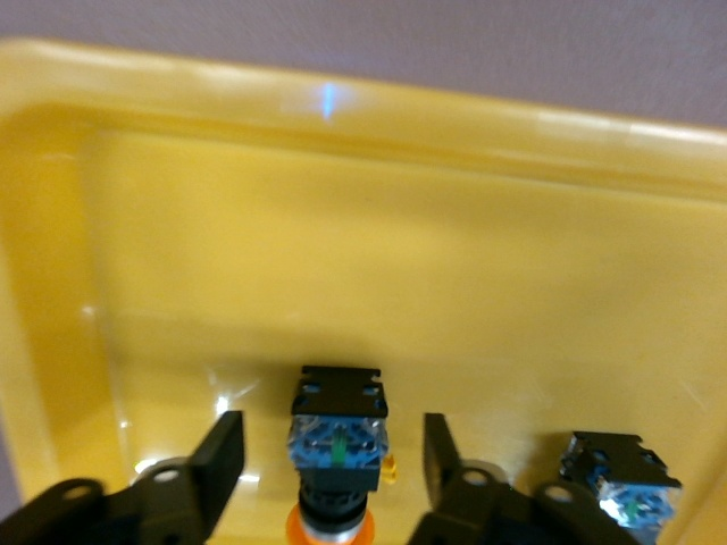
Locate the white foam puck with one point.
Not visible
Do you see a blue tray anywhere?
No
